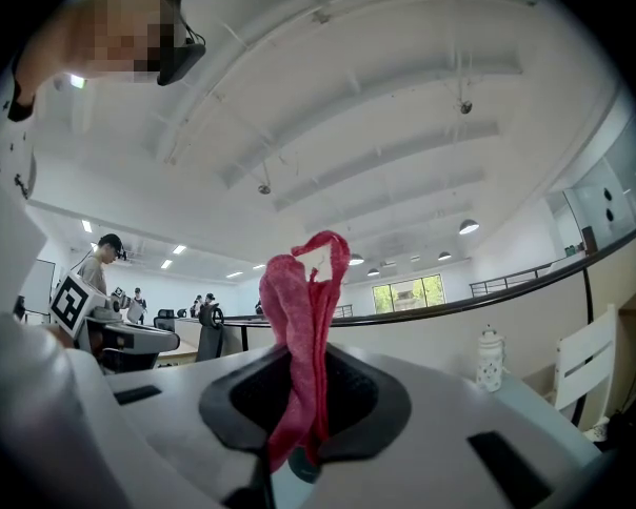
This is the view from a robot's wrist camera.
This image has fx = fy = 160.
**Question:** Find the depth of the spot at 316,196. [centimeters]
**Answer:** 375.8 cm

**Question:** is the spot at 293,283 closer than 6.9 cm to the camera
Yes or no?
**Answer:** No

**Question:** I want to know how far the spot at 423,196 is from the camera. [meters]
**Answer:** 3.710 m

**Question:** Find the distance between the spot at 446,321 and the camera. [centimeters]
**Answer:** 43.0 cm

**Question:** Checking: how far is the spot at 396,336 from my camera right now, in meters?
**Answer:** 0.500 m

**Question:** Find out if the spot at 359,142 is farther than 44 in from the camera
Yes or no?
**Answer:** Yes

